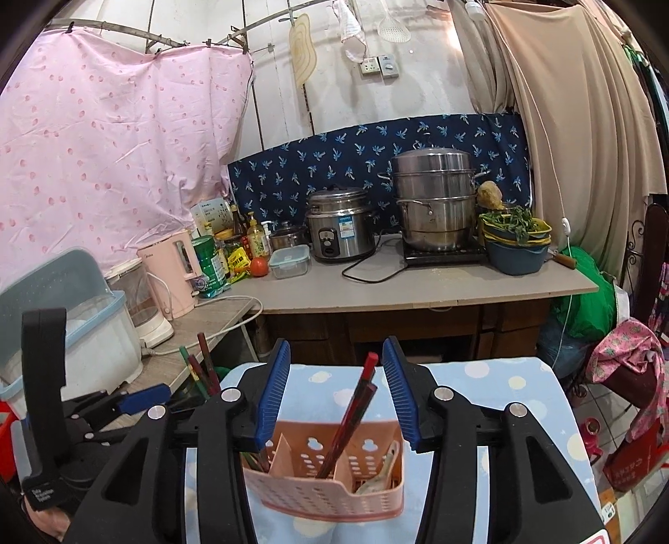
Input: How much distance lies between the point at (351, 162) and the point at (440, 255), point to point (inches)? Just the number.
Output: 22.9
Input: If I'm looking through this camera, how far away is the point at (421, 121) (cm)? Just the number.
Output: 90.6
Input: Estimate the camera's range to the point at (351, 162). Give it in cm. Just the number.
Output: 105.0
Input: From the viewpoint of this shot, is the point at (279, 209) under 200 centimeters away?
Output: Yes
